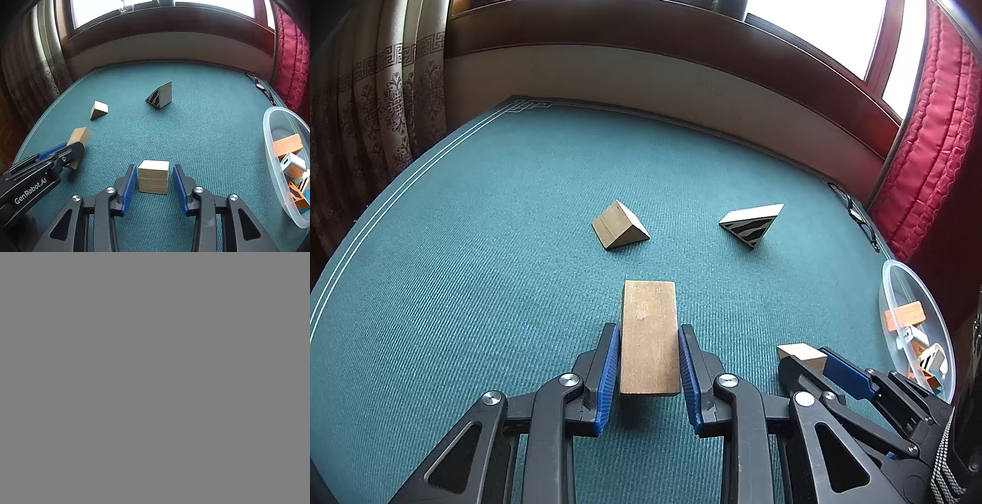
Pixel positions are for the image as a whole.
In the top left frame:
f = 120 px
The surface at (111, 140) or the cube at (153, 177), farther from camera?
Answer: the surface at (111, 140)
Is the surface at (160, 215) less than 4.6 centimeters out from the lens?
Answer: no
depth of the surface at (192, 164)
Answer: ~13.0 centimeters
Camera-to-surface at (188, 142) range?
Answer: ~15.1 centimeters
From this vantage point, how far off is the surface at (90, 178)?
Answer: ~13.0 centimeters
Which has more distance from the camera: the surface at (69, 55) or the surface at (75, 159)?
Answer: the surface at (69, 55)
